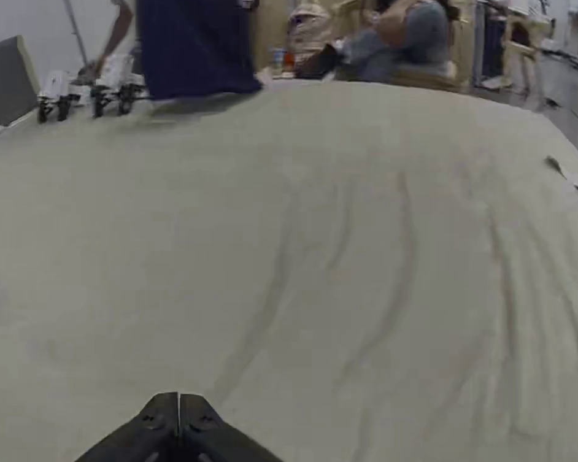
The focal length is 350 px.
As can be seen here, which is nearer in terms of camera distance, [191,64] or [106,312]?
[106,312]

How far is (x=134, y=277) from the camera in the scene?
375 mm

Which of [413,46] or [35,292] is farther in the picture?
[413,46]

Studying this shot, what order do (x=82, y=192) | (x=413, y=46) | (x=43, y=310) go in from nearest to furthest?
(x=43, y=310) → (x=82, y=192) → (x=413, y=46)

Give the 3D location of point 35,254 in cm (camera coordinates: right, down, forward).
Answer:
(-36.4, 3.2, 41.2)

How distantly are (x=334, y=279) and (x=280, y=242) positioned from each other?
86 millimetres

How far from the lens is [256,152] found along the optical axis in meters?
0.621

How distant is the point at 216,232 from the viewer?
437mm

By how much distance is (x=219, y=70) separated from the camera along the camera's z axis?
80.6 cm

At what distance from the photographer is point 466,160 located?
0.592 metres

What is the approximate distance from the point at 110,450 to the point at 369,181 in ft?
1.674

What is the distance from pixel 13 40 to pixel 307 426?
5.846ft

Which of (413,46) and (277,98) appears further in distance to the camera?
(413,46)

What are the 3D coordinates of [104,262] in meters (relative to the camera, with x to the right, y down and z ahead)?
(-0.231, 0.039, 0.396)

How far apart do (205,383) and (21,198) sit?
587 mm

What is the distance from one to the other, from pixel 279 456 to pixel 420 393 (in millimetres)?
127

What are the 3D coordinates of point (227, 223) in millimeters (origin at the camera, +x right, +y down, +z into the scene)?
(-80, -11, 453)

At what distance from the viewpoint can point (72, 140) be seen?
2.624ft

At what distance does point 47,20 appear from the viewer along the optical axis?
4.156ft

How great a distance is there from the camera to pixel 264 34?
1833 millimetres

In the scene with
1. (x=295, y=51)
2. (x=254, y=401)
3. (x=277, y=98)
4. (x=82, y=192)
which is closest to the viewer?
(x=254, y=401)

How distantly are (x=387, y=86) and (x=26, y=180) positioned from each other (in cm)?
99.2

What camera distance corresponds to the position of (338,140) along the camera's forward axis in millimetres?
649
